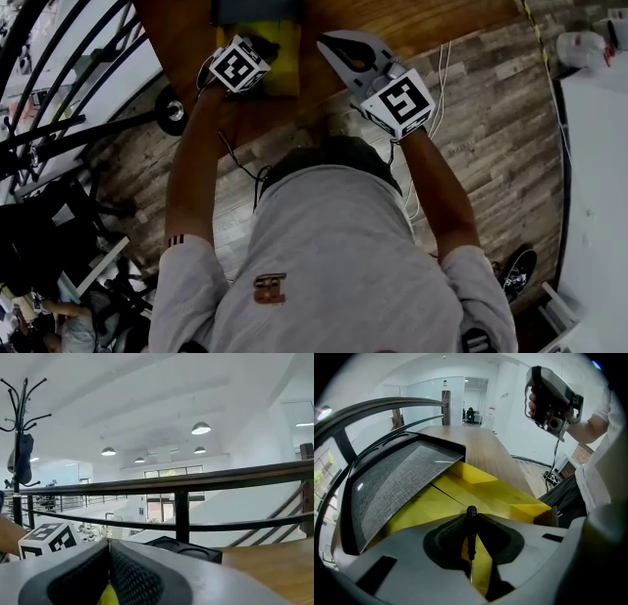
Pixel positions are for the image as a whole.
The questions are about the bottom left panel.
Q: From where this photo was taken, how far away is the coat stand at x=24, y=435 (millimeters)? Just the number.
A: 603
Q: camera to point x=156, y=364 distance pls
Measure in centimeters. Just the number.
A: 317.8
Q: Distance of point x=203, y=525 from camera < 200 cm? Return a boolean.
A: True
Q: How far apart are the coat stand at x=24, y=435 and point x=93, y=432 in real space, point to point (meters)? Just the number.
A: 6.064
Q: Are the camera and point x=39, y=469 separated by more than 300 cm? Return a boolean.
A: True
